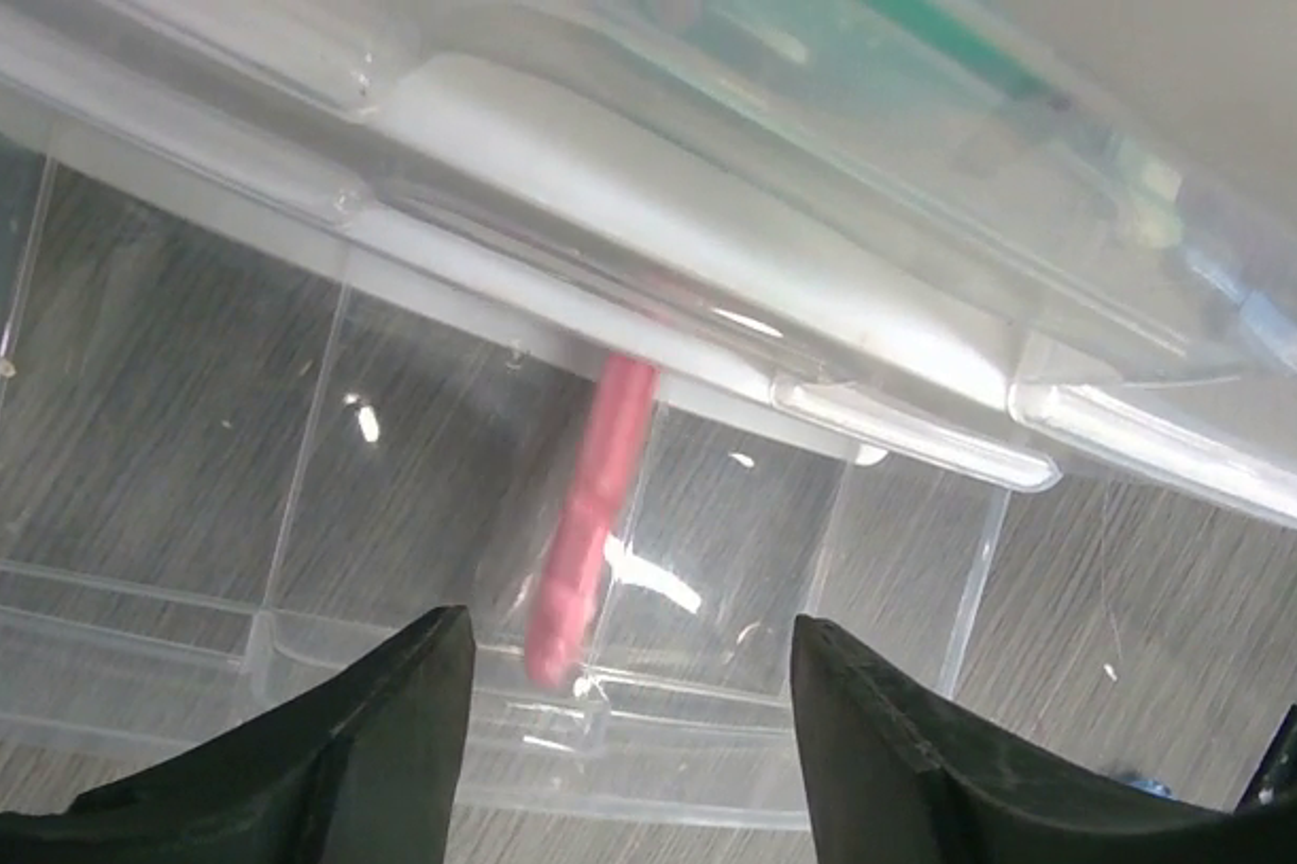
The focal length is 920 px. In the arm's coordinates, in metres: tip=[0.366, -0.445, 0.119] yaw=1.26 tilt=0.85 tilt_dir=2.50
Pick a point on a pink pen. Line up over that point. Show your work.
Pink pen: at (614, 434)
Going straight down, the gripper lands at: (503, 553)
Offset right in the picture ~ 0.024 m
Offset up in the picture ~ 0.031 m
Picture right, in the arm's axes = (cos(yaw), sin(yaw)) = (cos(1.26), sin(1.26)) = (0.306, 0.952)
Picture up, in the arm's axes = (-sin(yaw), cos(yaw)) = (-0.952, 0.306)
Move = offset right * picture right + offset up * picture up = 0.024 * (0.306, 0.952) + 0.031 * (-0.952, 0.306) = (-0.022, 0.032) m
New position = tip + move = (0.366, -0.445) + (-0.022, 0.032) = (0.344, -0.413) m
Length of the move = sqrt((-0.022)**2 + 0.032**2) = 0.039 m
Lined up before moving (within 0.02 m)? 0.039 >= 0.02, so no
